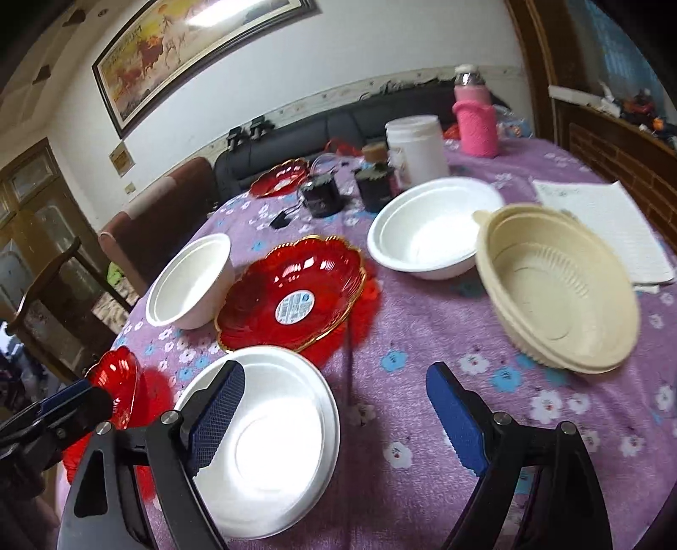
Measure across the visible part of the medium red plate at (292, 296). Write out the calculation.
Actual size ≈ 16.1 cm
Edges: (220, 345), (359, 251)
Size in the image = √((359 − 220)² + (345 − 251)²) = 168 px
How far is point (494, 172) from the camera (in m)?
0.337
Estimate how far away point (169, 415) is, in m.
0.067
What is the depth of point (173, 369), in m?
0.258
